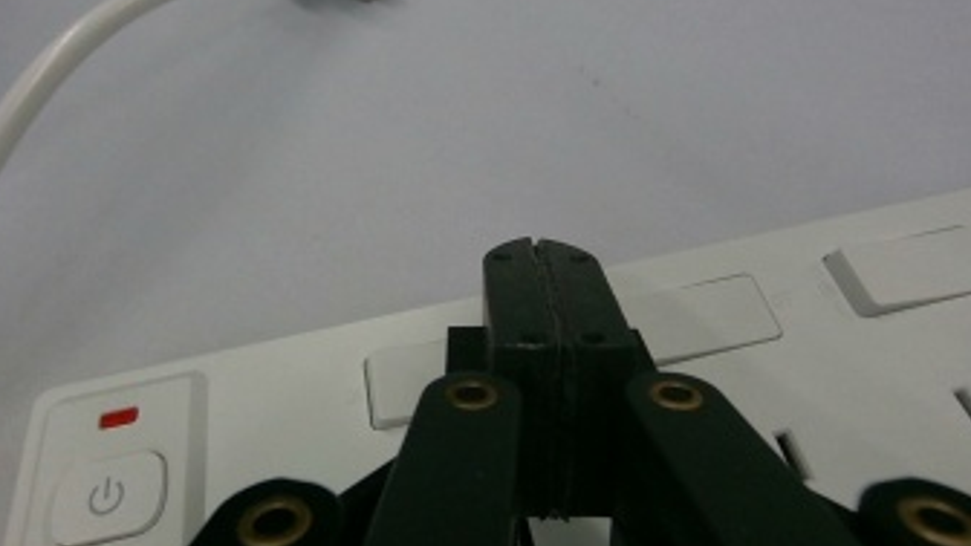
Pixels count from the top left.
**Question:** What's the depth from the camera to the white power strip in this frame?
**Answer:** 10.9 cm

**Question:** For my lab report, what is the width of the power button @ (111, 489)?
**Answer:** 1.8 cm

